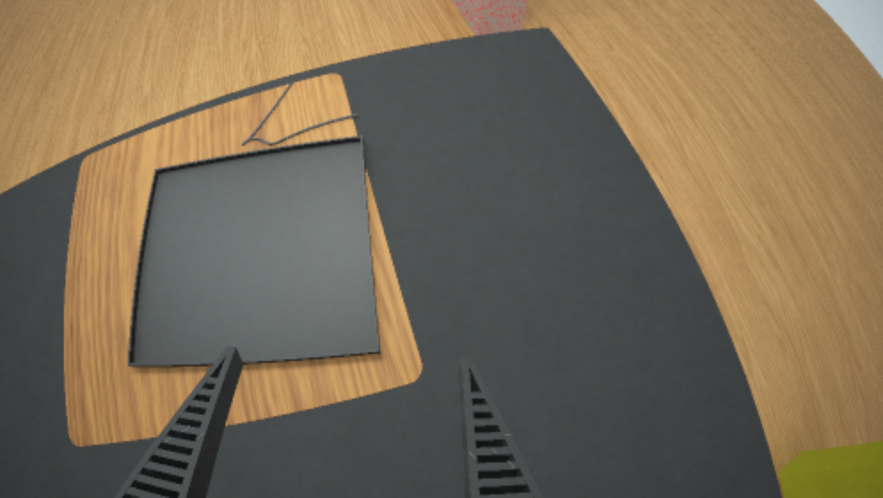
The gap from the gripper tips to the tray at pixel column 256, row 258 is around 29.9 centimeters.
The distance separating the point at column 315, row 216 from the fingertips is 30.4 centimeters.
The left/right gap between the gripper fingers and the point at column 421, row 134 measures 2.7 centimeters to the right.
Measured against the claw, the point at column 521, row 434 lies right.
